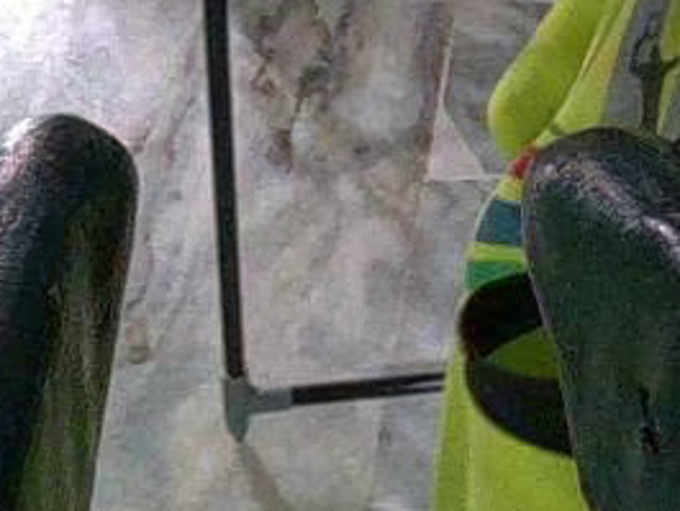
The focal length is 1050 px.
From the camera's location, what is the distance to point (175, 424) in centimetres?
89.3

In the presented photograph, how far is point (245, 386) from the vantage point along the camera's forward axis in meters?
0.86

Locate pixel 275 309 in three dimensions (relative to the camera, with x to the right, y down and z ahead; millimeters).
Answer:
(-59, 48, 970)

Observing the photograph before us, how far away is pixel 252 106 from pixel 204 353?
0.31 meters

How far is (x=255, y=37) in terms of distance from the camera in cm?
118.1

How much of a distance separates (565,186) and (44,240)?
4.5 cm

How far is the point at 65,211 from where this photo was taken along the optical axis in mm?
78

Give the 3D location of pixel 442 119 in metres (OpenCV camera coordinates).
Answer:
(0.111, -0.148, 1.129)

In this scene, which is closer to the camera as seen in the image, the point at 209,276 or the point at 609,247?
the point at 609,247

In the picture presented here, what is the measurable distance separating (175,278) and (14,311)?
920mm

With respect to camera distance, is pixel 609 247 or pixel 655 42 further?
pixel 655 42

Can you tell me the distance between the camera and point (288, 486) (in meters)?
0.87

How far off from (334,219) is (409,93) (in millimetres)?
201

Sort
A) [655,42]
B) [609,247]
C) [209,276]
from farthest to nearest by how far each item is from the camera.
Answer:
[209,276] > [655,42] > [609,247]

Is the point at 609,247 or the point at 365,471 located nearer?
the point at 609,247

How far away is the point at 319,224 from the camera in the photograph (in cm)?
103.1

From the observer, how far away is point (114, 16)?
1.19 meters

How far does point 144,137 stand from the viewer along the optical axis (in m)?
1.07

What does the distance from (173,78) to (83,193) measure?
1.08m

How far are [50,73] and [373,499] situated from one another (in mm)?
582

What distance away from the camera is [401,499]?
34.53 inches

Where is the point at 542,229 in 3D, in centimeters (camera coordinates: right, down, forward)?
(1.9, -0.3, 9.8)

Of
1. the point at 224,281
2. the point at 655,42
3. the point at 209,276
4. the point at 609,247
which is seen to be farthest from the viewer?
the point at 209,276
